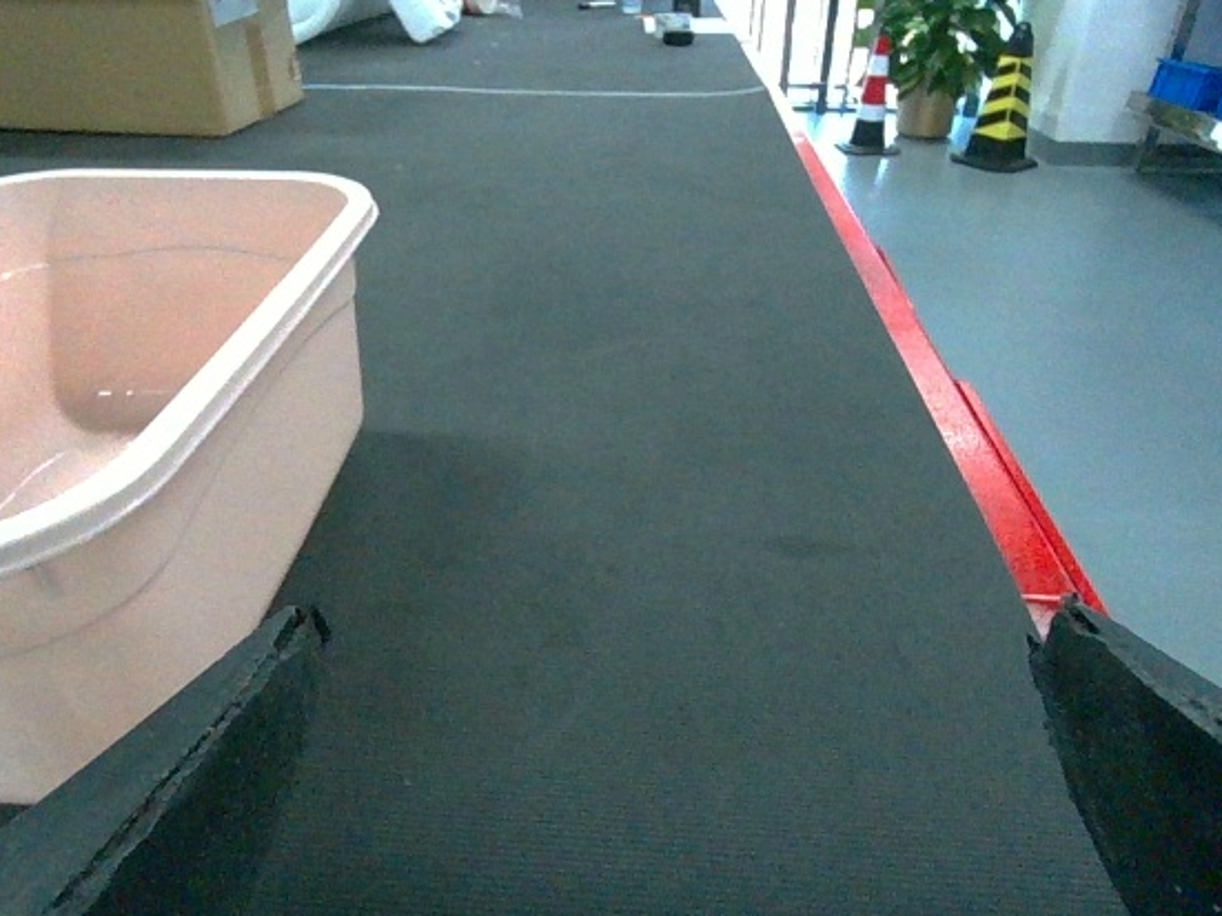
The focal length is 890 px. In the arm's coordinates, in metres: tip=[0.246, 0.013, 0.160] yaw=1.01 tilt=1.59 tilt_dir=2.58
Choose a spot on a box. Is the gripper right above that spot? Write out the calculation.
Box: pixel (138, 477)
Where the gripper would land: below the picture
Error right in the picture ≈ -0.139 m
Error up in the picture ≈ 0.131 m
Picture right, in the arm's axes = (cos(yaw), sin(yaw)) = (cos(1.01), sin(1.01)) = (0.532, 0.847)
Picture up, in the arm's axes = (-sin(yaw), cos(yaw)) = (-0.847, 0.532)
Move = error right × picture right + error up × picture up = -0.139 × (0.532, 0.847) + 0.131 × (-0.847, 0.532) = (-0.185, -0.048) m
Target = tip + move = (0.246, 0.013) + (-0.185, -0.048) = (0.061, -0.035) m
Distance to move = √((-0.185)² + (-0.048)²) = 0.191 m
Lined up (within 0.02 m)? 0.191 ≥ 0.02, so no
